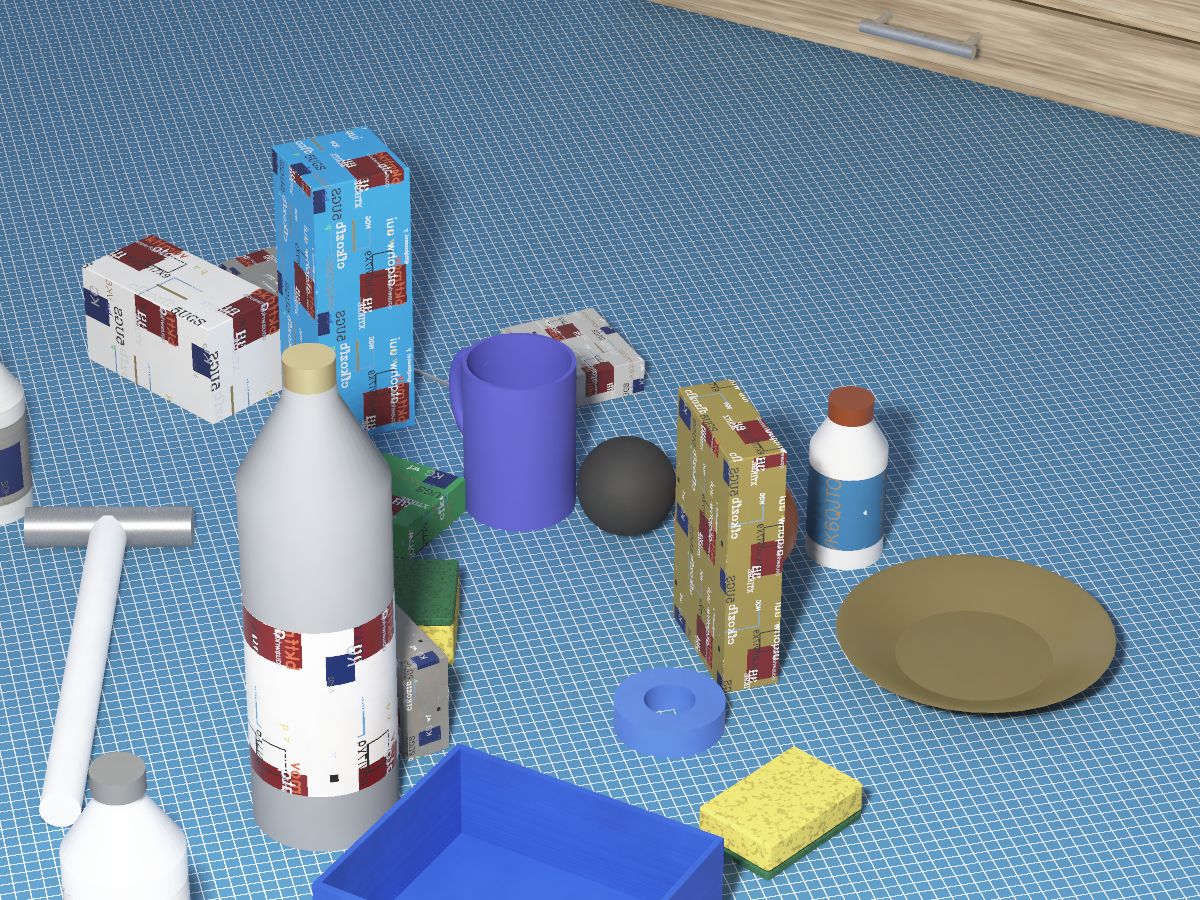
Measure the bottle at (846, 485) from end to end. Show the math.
Actual size ≈ 12.4 cm
Edge pixels: (842, 569), (852, 386)
Size in the image = sqrt((852 - 842)^2 + (569 - 386)^2) = 183 px
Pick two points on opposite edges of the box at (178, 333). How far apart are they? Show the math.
Actual size ≈ 9.9 cm
Edge pixels: (150, 390), (213, 265)
Size in the image = sqrt((213 - 150)^2 + (390 - 265)^2) = 140 px
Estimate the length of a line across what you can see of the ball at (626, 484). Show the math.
Actual size ≈ 6.5 cm
Edge pixels: (626, 436), (626, 535)
Size in the image = 535 - 436 = 99 px
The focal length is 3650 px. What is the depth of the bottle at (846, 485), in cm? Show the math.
Distance = focal length * actual size / size in the image = 3650 * 12.4 / 183 = 247.3 cm
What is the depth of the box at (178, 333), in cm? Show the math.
Distance = focal length * actual size / size in the image = 3650 * 9.9 / 140 = 258.1 cm
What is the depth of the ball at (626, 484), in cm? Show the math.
Distance = focal length * actual size / size in the image = 3650 * 6.5 / 99 = 239.6 cm
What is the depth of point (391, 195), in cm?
245.2
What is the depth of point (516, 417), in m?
2.393
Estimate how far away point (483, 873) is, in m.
2.122
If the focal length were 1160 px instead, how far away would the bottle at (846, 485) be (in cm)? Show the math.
Distance = focal length * actual size / size in the image = 1160 * 12.4 / 183 = 78.6 cm
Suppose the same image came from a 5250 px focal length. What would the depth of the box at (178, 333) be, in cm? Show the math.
Distance = focal length * actual size / size in the image = 5250 * 9.9 / 140 = 371.2 cm
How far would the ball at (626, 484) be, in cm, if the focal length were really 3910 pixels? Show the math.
Distance = focal length * actual size / size in the image = 3910 * 6.5 / 99 = 256.7 cm
